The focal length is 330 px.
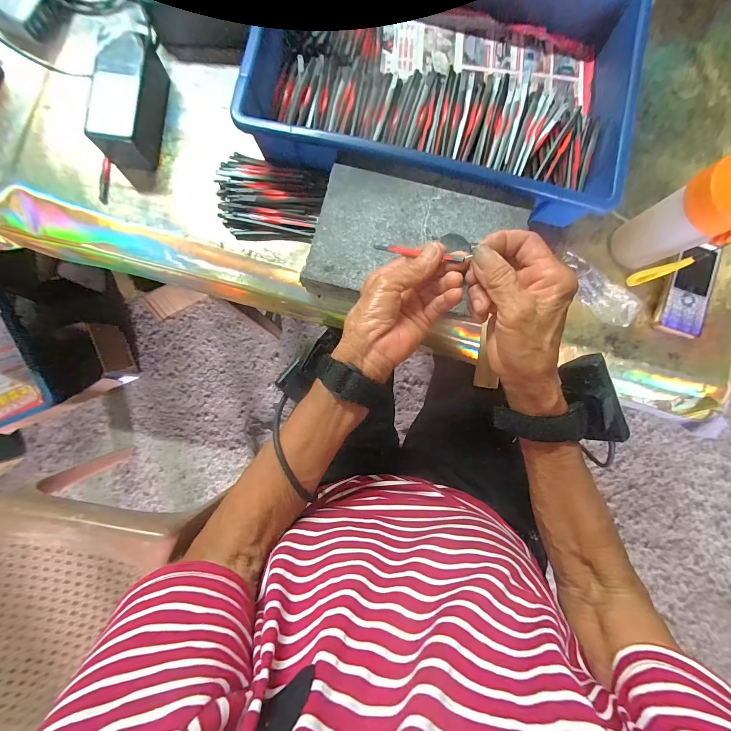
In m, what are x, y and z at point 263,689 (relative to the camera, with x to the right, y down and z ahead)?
(-0.050, 0.159, 0.161)

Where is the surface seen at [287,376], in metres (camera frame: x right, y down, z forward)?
(-0.066, 0.010, 0.279)

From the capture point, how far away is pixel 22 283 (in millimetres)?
729

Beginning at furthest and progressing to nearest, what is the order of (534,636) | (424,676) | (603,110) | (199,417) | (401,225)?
(199,417) > (603,110) > (401,225) > (534,636) > (424,676)

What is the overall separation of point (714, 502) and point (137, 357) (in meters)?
1.721

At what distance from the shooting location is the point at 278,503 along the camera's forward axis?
0.256 meters

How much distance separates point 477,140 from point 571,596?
0.468m

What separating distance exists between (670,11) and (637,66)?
203mm

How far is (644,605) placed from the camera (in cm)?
24.4

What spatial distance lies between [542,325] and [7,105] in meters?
0.669

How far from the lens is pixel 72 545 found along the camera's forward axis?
49.1 centimetres

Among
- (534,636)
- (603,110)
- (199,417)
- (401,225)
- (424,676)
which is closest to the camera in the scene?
(424,676)

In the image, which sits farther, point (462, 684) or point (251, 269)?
point (251, 269)

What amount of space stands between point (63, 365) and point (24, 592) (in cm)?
44.9

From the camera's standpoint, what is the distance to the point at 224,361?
0.922m

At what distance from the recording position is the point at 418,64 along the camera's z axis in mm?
424

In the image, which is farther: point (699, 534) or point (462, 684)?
point (699, 534)

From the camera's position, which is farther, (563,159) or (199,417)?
(199,417)

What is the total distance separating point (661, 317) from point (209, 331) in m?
0.959

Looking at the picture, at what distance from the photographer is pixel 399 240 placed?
1.168 feet

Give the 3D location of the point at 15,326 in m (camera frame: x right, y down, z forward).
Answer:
(-0.751, -0.084, 0.701)

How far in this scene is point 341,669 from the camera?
16.5 centimetres

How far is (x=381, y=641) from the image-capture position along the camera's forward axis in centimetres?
18.8
